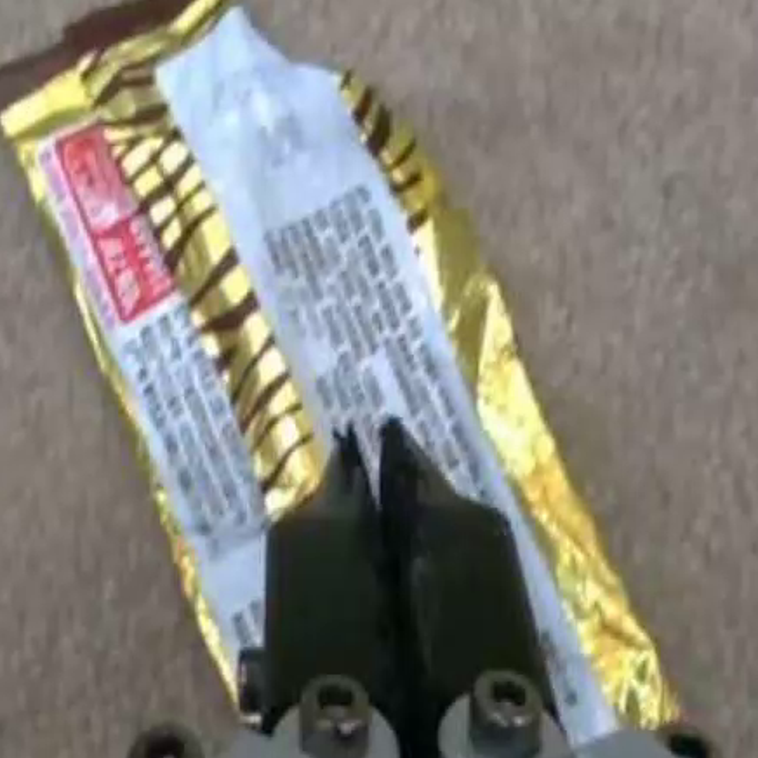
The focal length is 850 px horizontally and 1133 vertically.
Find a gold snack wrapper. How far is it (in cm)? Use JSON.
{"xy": [285, 287], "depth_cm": 16.7}
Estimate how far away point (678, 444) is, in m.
0.168
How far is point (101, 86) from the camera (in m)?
0.176
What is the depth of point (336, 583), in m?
0.110
